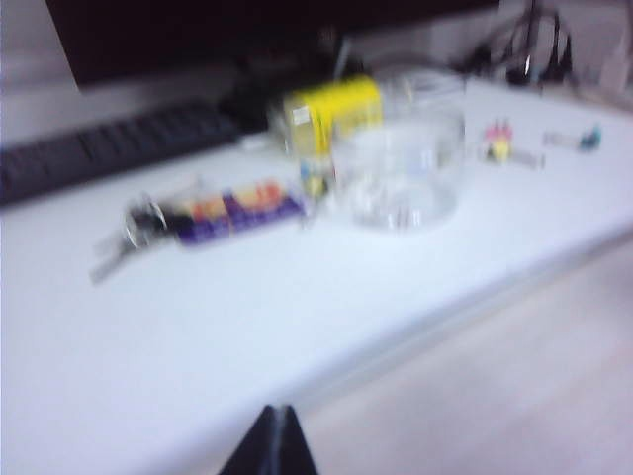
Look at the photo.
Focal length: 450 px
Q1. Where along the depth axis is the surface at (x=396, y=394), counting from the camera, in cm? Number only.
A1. 28.0

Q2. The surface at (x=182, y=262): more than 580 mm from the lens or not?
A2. Nope.

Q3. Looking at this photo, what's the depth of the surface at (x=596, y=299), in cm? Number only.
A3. 33.7

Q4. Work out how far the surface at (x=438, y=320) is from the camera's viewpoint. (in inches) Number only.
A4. 11.0

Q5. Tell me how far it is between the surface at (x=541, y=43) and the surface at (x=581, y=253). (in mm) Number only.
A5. 568

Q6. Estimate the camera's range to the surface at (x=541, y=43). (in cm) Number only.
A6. 74.7

